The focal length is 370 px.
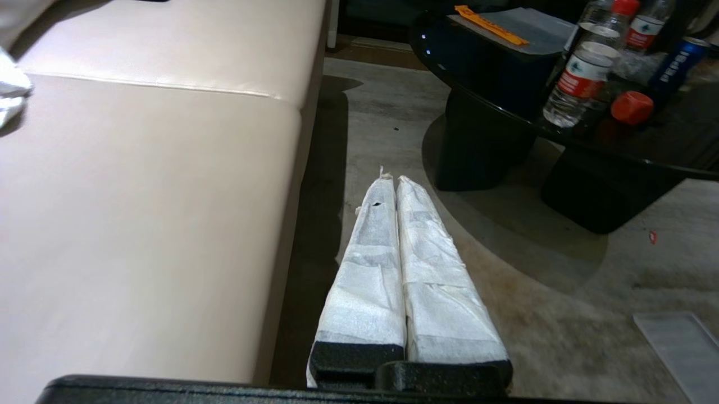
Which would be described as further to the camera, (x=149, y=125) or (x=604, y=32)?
(x=604, y=32)

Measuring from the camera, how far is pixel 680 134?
736 millimetres

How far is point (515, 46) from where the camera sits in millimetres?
980

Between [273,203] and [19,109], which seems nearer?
[273,203]

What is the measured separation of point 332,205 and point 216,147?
1.944ft

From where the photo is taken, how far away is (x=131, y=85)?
60.7cm

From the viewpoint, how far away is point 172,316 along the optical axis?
0.316 metres

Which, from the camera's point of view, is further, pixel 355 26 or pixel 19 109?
pixel 355 26

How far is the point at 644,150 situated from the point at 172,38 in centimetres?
93.9

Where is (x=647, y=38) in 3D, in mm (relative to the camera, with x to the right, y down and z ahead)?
(738, -434, 920)

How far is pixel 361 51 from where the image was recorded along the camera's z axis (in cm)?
196.1

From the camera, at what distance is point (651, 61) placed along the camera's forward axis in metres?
0.912

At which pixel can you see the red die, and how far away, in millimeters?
[632,106], 705 millimeters

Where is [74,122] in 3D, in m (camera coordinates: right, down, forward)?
(-0.394, -0.120, 0.499)

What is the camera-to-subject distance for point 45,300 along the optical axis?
0.305 metres

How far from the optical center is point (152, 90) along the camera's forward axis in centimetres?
60.4

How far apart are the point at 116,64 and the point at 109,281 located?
503 millimetres

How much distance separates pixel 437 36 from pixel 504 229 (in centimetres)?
58.9
